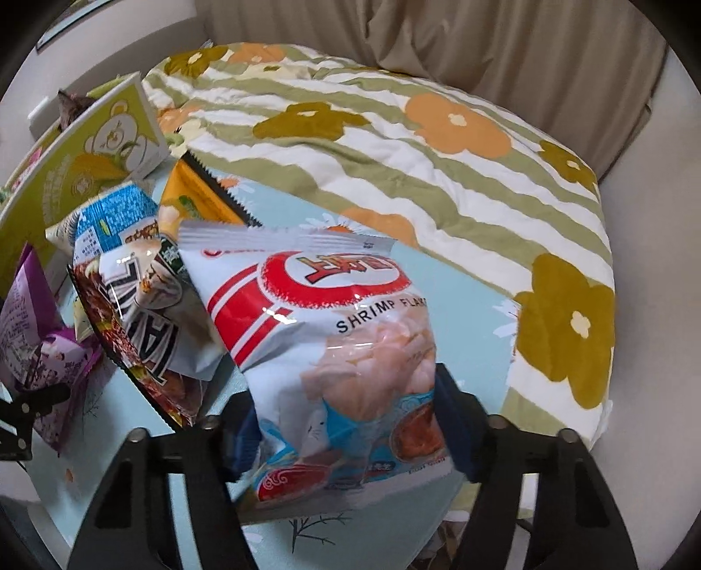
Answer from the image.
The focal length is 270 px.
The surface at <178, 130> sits 57.8 centimeters from the camera.
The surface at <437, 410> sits 9.3 centimeters from the camera.
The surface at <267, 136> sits 50.6 centimeters from the camera.
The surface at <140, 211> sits 11.9 centimeters from the camera.
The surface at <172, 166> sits 22.6 centimeters from the camera.
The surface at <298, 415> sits 7.5 centimeters from the camera.
